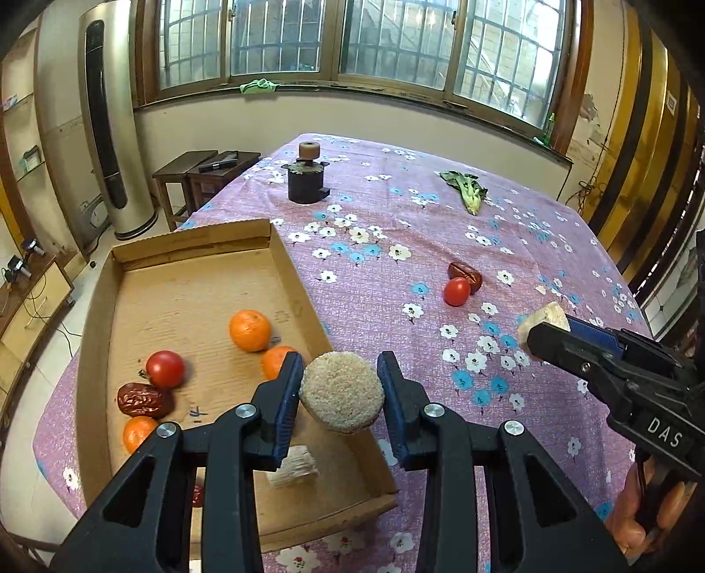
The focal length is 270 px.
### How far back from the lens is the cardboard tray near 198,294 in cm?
25.2 centimeters

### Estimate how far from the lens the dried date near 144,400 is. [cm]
14.7 centimeters

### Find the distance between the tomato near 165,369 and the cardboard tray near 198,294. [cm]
10.3 centimeters

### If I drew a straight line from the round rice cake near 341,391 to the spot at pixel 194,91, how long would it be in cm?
193.6 centimeters

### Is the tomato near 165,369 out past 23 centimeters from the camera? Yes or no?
no

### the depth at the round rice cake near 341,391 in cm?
9.4 centimeters

